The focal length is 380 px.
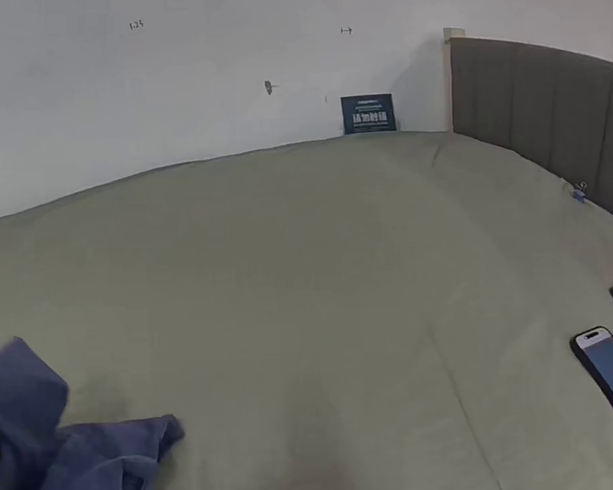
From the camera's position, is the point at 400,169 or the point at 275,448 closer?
the point at 275,448

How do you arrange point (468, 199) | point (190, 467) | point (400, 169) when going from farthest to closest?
1. point (400, 169)
2. point (468, 199)
3. point (190, 467)

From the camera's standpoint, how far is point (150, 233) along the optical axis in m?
0.687

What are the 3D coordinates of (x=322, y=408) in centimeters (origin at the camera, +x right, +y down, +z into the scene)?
(2.0, 14.6, 32.5)

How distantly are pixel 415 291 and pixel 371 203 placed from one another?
10.54 inches

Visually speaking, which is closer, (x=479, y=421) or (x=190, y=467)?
(x=190, y=467)

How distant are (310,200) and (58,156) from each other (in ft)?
2.904

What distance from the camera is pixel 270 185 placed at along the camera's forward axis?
0.844 metres

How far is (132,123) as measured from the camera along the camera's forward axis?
1.077 meters

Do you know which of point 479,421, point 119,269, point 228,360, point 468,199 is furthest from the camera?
point 468,199

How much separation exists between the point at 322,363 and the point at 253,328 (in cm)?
9.6

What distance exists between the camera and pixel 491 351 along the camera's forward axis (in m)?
0.379

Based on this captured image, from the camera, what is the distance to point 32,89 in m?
0.937

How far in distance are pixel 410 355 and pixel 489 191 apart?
47.8 cm

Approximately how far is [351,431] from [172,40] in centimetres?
112.8

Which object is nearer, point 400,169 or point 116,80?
point 400,169

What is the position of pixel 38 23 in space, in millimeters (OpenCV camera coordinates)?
(-730, -749, 855)

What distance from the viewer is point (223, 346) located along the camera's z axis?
0.400m

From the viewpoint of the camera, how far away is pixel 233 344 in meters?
0.401

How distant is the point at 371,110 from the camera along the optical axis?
1234 millimetres

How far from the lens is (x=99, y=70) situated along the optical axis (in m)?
0.981

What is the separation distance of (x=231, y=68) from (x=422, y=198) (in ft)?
2.360

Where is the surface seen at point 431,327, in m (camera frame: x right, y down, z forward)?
(0.144, 0.085, 0.413)
